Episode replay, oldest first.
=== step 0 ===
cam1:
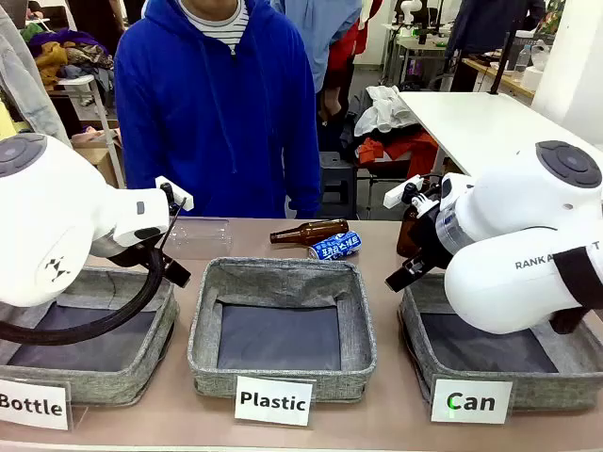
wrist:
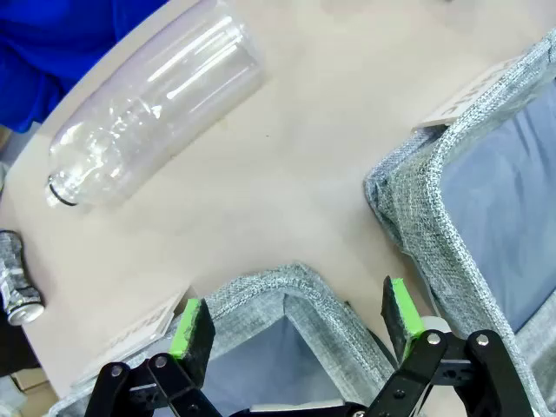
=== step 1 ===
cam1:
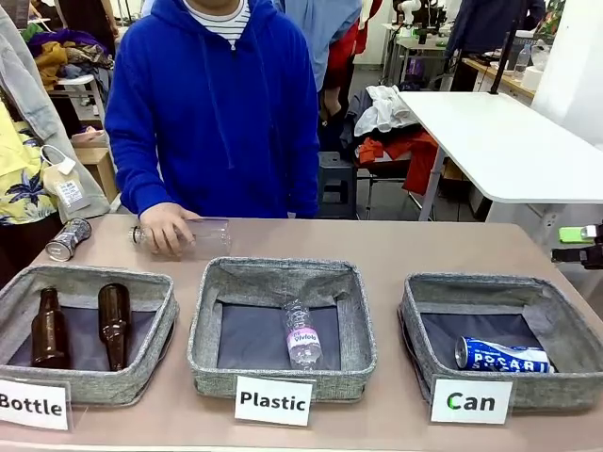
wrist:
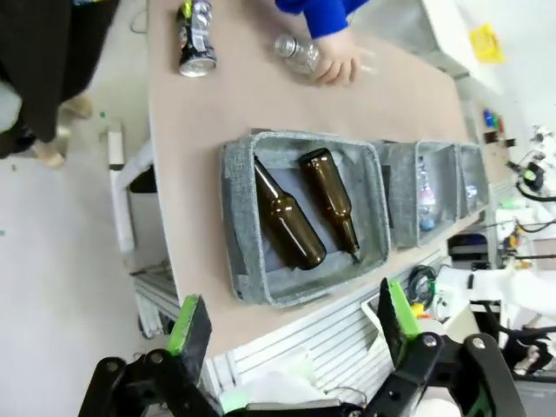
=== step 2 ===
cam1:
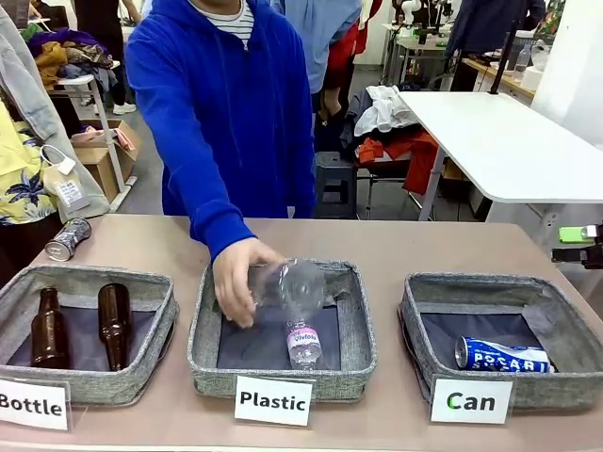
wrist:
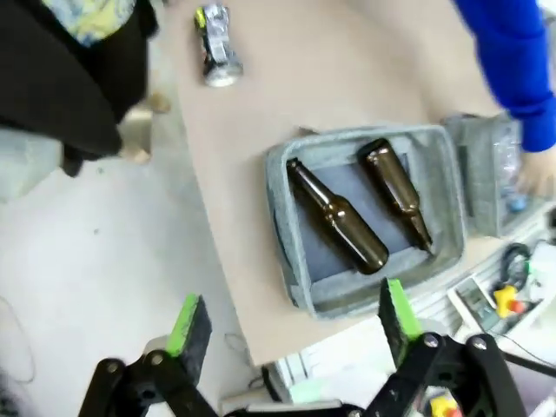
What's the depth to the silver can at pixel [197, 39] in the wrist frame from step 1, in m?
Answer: 0.372
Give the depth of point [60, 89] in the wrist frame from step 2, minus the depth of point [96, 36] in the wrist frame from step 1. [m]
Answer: -0.099
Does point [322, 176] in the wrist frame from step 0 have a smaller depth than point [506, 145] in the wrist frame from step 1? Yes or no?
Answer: Yes.
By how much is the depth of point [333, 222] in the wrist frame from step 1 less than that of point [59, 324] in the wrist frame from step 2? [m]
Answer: 0.542
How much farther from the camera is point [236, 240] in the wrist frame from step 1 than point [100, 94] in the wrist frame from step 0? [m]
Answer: 0.199
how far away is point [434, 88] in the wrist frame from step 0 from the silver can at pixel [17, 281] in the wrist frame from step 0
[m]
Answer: 0.484
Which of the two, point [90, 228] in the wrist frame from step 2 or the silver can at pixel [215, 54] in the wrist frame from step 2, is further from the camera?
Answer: point [90, 228] in the wrist frame from step 2
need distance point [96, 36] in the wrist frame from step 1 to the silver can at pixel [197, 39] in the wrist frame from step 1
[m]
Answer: 0.187
